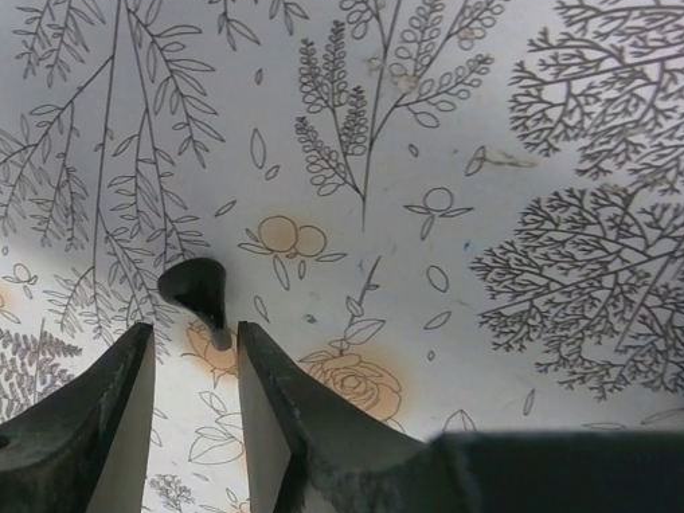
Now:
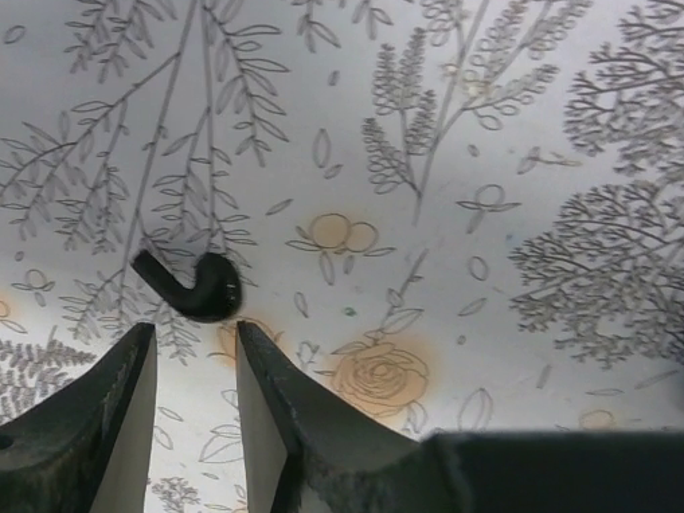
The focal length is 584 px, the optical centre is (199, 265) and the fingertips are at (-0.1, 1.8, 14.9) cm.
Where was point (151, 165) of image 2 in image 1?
[103, 166]
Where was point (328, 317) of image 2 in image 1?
[290, 323]
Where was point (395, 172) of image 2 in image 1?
[335, 173]
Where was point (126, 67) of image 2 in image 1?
[69, 71]
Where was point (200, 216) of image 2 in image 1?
[154, 217]
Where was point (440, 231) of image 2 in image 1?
[391, 237]
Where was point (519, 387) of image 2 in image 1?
[502, 412]
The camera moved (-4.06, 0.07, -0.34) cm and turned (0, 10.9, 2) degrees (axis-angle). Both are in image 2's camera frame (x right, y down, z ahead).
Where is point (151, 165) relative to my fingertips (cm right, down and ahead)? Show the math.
In image 1: (103, 166)
Lens distortion: small
Corrected for the turn = (103, 166) rotated by (0, -10.9, -2) degrees = (-20, 166)
Shift in x = -20 - 151 = -171 px
Pixels from centre = -20 - 199 = -219 px
Depth = (focal length × move right - pixels from centre × move ahead) / shift = (584 × (-4.06) - (-219) × (-0.34)) / (-171) = (-2371.04 - 74.46) / (-171) = -2445.5 / (-171) = 14.3 cm
Right of the camera = (x - centre x) × depth / focal length = (151 - 199) × 14.3 / 584 = -1.2 cm
Down from the camera = (y - centre y) × depth / focal length = (165 - 265) × 14.3 / 584 = -2.4 cm
From the fingertips = (right, down, depth) - fingertips = (-1.2, -2.4, 14.3) - (-0.1, 1.8, 14.9) = (-1.1, -4.2, -0.6) cm
Would the fingertips close on that exact spot? no
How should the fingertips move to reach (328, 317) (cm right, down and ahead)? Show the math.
In image 1: (290, 323)
Lens distortion: small
Corrected for the turn = (290, 323) rotated by (0, -10.9, -2) degrees = (180, 321)
Shift in x = 180 - 328 = -148 px
Pixels from centre = 180 - 199 = -19 px
Depth = (focal length × move right - pixels from centre × move ahead) / shift = (584 × (-4.06) - (-19) × (-0.34)) / (-148) = (-2371.04 - 6.46) / (-148) = -2377.5 / (-148) = 16.1 cm
Right of the camera = (x - centre x) × depth / focal length = (328 - 199) × 16.1 / 584 = 3.6 cm
Down from the camera = (y - centre y) × depth / focal length = (317 - 265) × 16.1 / 584 = 1.4 cm
From the fingertips = (right, down, depth) - fingertips = (3.6, 1.4, 16.1) - (-0.1, 1.8, 14.9) = (3.7, -0.4, 1.2) cm
Would the fingertips close on that exact spot? maybe
